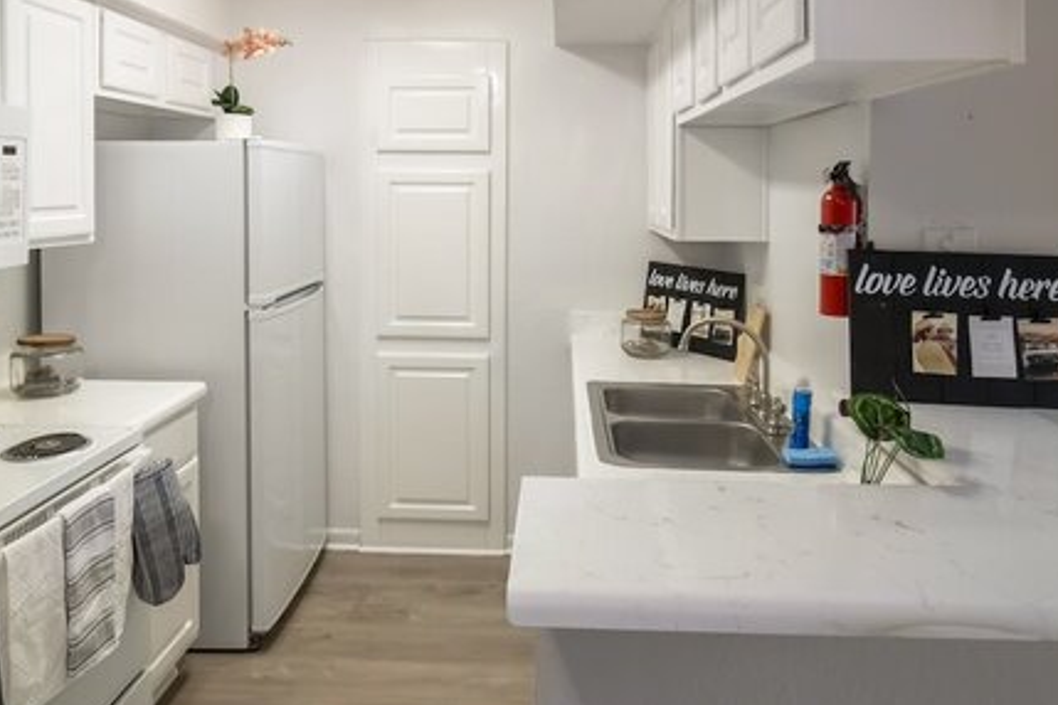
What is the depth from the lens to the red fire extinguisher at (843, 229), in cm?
275.2
